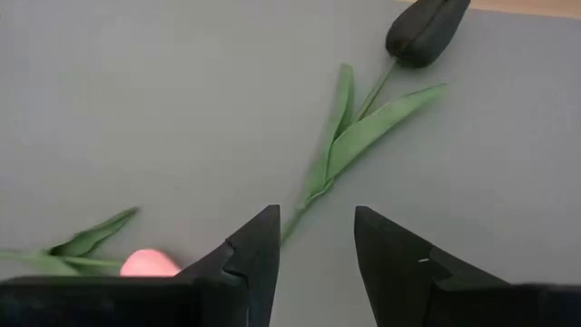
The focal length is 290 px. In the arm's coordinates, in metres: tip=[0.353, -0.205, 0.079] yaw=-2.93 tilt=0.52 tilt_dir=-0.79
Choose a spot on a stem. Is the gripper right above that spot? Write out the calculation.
Stem: at (379, 83)
Going straight down, the gripper lands at: (345, 202)
Offset right in the image ≈ 0.021 m
Offset up in the image ≈ 0.076 m
Image right, in the arm's axes = (cos(yaw), sin(yaw)) = (cos(-2.93), sin(-2.93)) = (-0.978, -0.210)
Image up, in the arm's axes = (-sin(yaw), cos(yaw)) = (0.210, -0.978)
Move = offset right × image right + offset up × image up = 0.021 × (-0.978, -0.210) + 0.076 × (0.210, -0.978) = (-0.005, -0.079) m
Target = tip + move = (0.353, -0.205) + (-0.005, -0.079) = (0.348, -0.284) m
Length of the move = √((-0.005)² + (-0.079)²) = 0.079 m
Lined up (within 0.02 m)? 0.079 ≥ 0.02, so no
